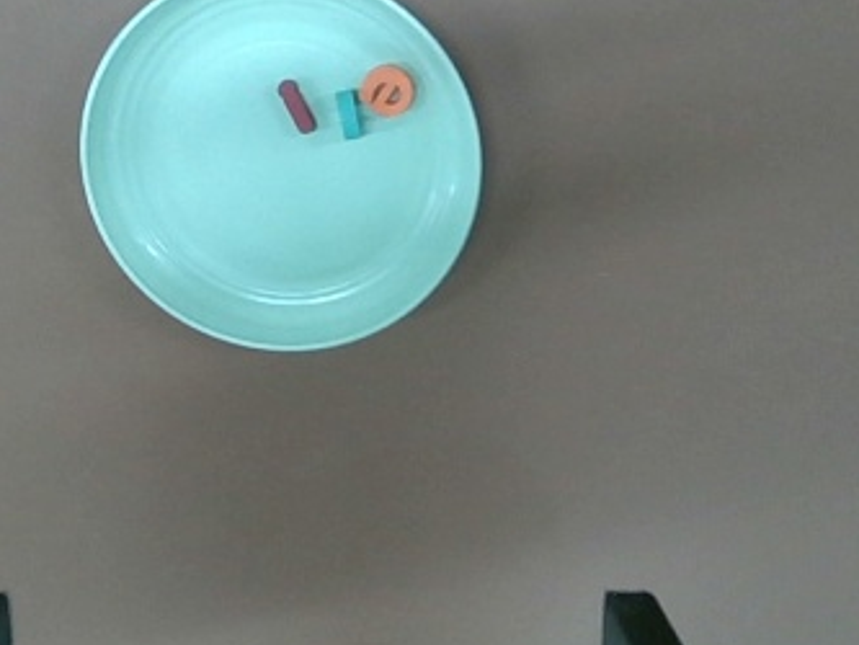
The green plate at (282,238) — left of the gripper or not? yes
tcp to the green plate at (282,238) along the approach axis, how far 36.2 centimeters
